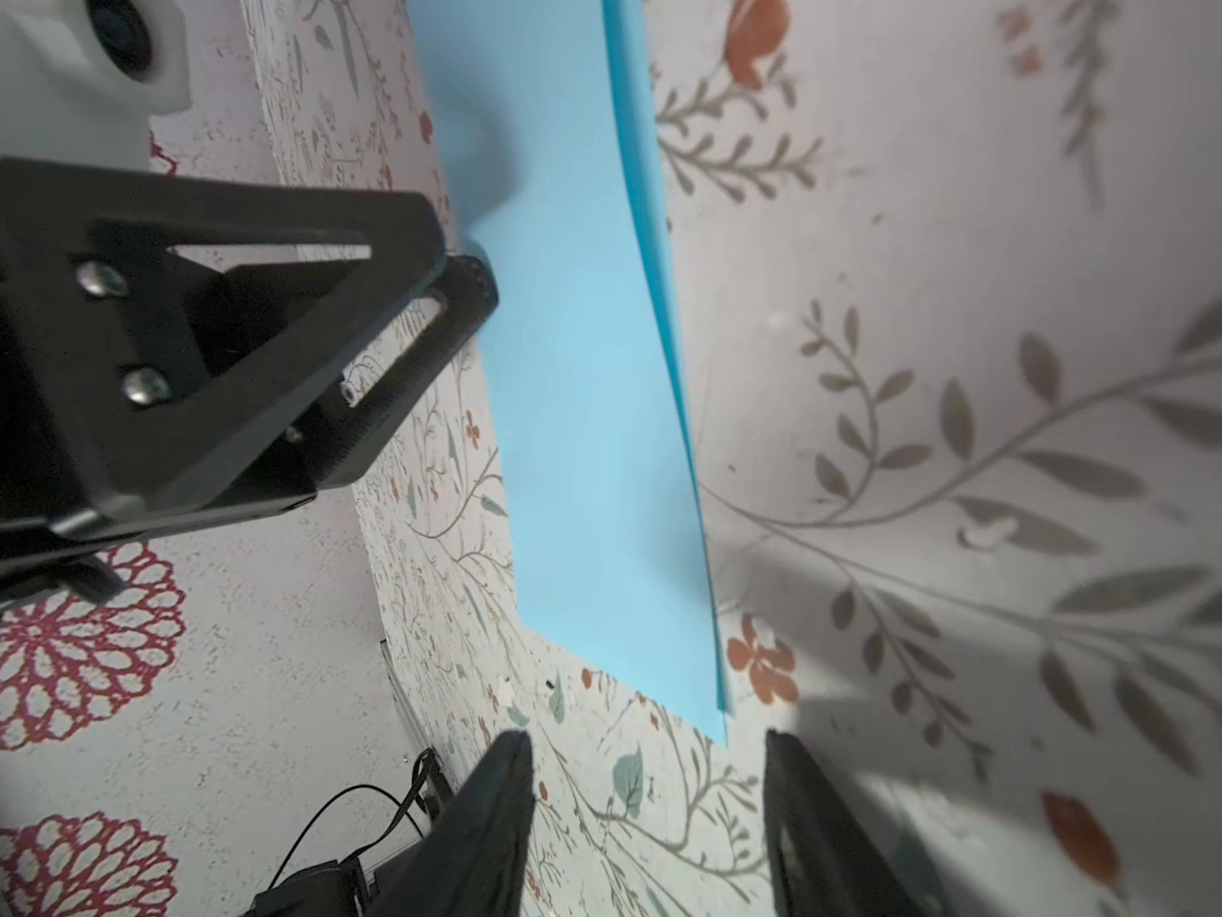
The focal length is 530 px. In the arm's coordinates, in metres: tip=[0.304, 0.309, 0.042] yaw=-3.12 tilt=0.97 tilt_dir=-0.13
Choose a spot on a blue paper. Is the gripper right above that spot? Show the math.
Blue paper: at (549, 166)
Going straight down, the gripper lands at: (738, 703)
Error right in the picture ≈ -0.063 m
Error up in the picture ≈ 0.097 m
Picture right, in the arm's axes = (cos(yaw), sin(yaw)) = (cos(-3.12), sin(-3.12)) = (-1.000, -0.022)
Picture up, in the arm's axes = (-sin(yaw), cos(yaw)) = (0.022, -1.000)
Move = error right * picture right + error up * picture up = -0.063 * (-1.000, -0.022) + 0.097 * (0.022, -1.000) = (0.065, -0.096) m
New position = tip + move = (0.304, 0.309) + (0.065, -0.096) = (0.369, 0.213) m
Length of the move = sqrt(0.065^2 + (-0.096)^2) = 0.116 m
Lined up (within 0.02 m)? 0.116 >= 0.02, so no
